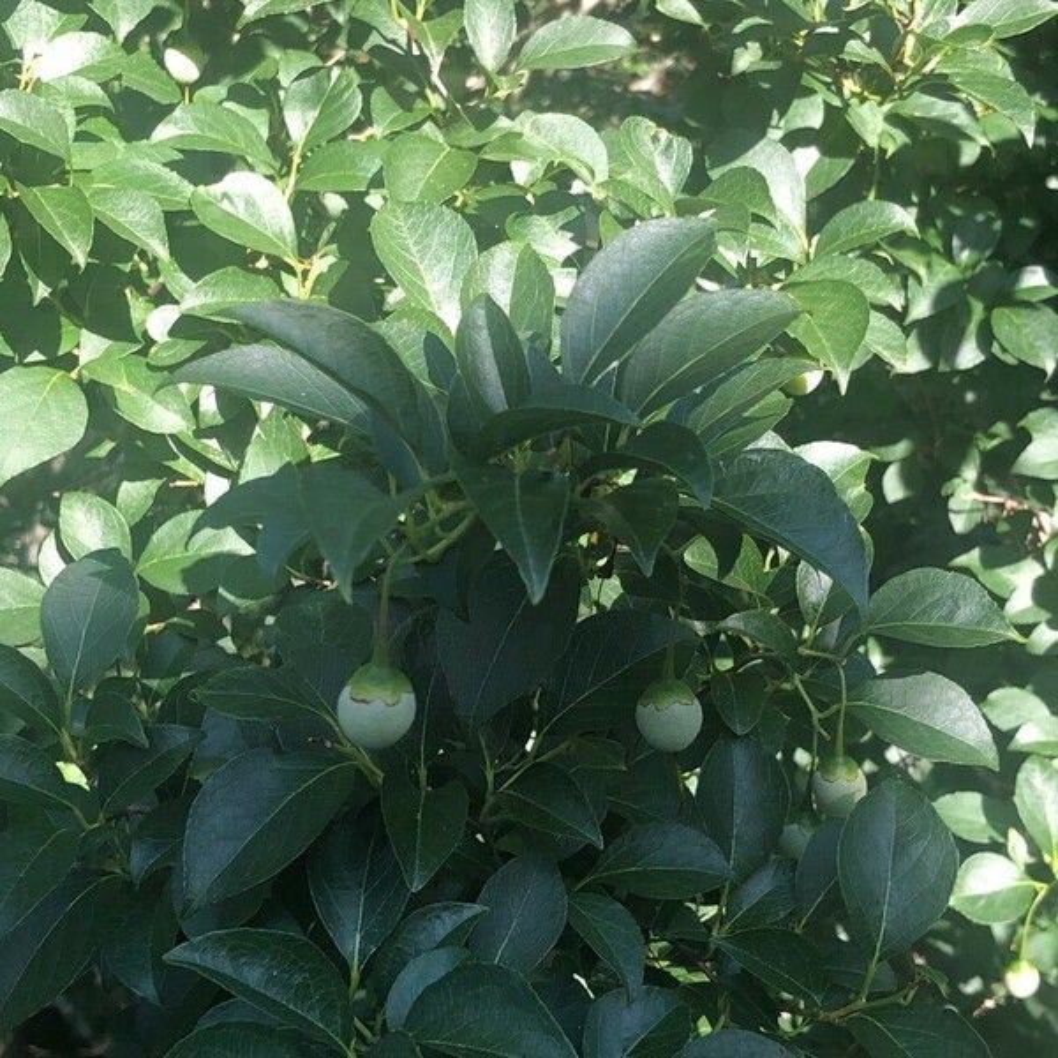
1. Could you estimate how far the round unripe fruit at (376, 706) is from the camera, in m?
0.34
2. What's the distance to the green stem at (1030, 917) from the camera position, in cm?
54
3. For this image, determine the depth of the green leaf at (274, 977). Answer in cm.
33
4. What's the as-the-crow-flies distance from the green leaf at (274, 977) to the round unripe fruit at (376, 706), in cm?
4
